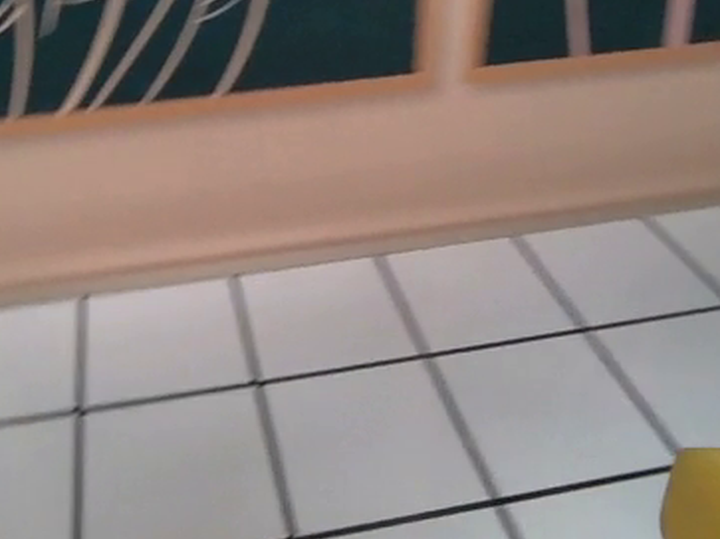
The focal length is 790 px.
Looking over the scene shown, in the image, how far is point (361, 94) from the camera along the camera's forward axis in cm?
51.6

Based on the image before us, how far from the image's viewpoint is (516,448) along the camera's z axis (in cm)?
42.1

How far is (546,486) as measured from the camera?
40.5cm

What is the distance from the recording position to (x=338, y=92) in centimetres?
51.0

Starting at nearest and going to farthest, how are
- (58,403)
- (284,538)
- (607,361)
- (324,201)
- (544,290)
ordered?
(284,538)
(58,403)
(607,361)
(544,290)
(324,201)

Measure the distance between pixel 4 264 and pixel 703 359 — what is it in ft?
1.459

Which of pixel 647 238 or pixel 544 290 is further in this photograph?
pixel 647 238

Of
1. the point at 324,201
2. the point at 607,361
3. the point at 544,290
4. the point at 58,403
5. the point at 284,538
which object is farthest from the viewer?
the point at 324,201

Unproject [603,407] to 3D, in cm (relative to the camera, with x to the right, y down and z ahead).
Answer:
(12.9, 7.3, 44.6)

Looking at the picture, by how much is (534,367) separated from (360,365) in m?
0.099

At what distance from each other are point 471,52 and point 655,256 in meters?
0.185

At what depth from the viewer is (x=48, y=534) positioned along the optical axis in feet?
1.206

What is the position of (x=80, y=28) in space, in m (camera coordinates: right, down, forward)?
(-0.165, -0.142, 0.439)

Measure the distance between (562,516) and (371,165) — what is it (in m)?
0.261

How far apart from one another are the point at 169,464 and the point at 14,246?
0.211 m

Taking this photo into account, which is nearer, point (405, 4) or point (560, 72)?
point (405, 4)

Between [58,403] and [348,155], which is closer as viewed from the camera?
[58,403]

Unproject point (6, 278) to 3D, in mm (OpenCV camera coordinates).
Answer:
(-244, 7, 522)

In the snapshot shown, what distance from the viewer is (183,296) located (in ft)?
1.652

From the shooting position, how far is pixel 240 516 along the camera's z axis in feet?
1.252

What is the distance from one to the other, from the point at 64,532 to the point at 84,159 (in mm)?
233

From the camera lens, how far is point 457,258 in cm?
54.3

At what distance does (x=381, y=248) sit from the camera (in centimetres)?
55.1
